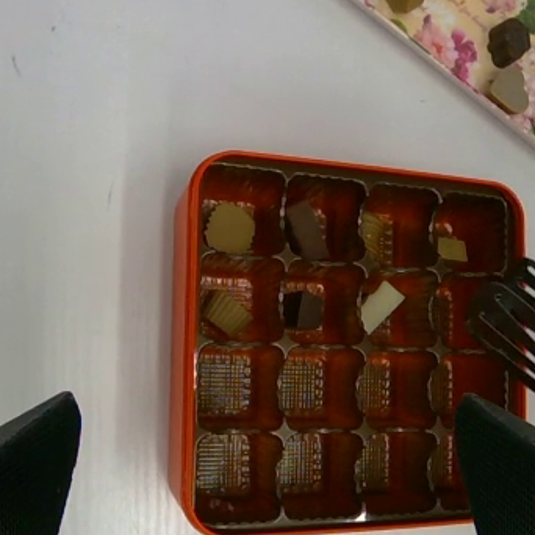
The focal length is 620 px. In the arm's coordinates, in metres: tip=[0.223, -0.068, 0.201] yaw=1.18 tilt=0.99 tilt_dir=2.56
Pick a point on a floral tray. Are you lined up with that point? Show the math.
Floral tray: at (466, 38)
Going straight down, the gripper lands at: (184, 403)
Error right in the picture: about 0.182 m
Error up in the picture: about 0.230 m
Picture right, in the arm's axes = (cos(yaw), sin(yaw)) = (cos(1.18), sin(1.18)) = (0.381, 0.925)
Picture up, in the arm's axes = (-sin(yaw), cos(yaw)) = (-0.925, 0.381)
Move = error right * picture right + error up * picture up = 0.182 * (0.381, 0.925) + 0.230 * (-0.925, 0.381) = (-0.143, 0.256) m
Goal = tip + move = (0.223, -0.068) + (-0.143, 0.256) = (0.080, 0.188) m
Length of the move = sqrt((-0.143)^2 + 0.256^2) = 0.293 m
Lined up (within 0.02 m)? 0.293 >= 0.02, so no
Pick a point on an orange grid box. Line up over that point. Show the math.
Orange grid box: at (188, 349)
Going straight down, the gripper lands at: (184, 403)
Error right in the picture: about 0.002 m
Error up in the picture: about 0.025 m
Picture right, in the arm's axes = (cos(yaw), sin(yaw)) = (cos(1.18), sin(1.18)) = (0.381, 0.925)
Picture up, in the arm's axes = (-sin(yaw), cos(yaw)) = (-0.925, 0.381)
Move = error right * picture right + error up * picture up = 0.002 * (0.381, 0.925) + 0.025 * (-0.925, 0.381) = (-0.022, 0.011) m
Goal = tip + move = (0.223, -0.068) + (-0.022, 0.011) = (0.201, -0.057) m
Length of the move = sqrt((-0.022)^2 + 0.011^2) = 0.025 m
Lined up already (within 0.02 m)? 0.025 >= 0.02, so no
